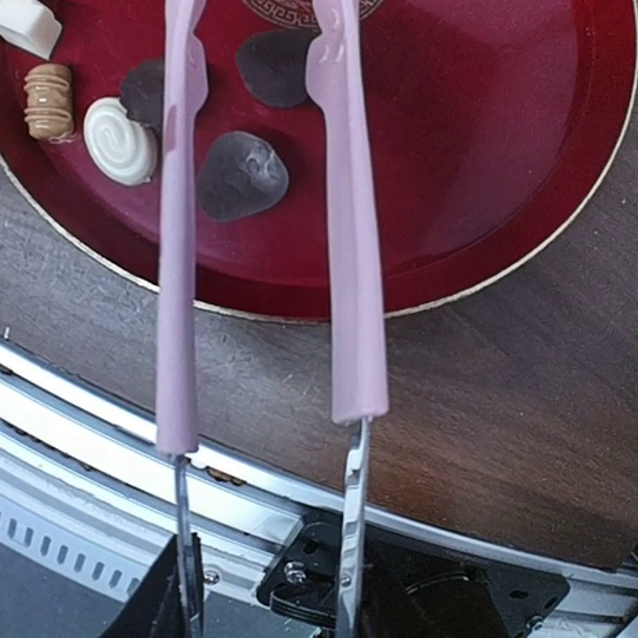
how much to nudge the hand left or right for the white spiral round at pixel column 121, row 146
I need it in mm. 56 millimeters to the left or so.
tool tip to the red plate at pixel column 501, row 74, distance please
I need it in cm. Distance is 20.2 centimeters.
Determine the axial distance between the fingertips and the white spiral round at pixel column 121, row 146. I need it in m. 0.115 meters along the approach axis.
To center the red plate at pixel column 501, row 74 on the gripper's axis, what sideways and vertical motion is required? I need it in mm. Move the gripper 103 millimeters to the right and 110 millimeters up.
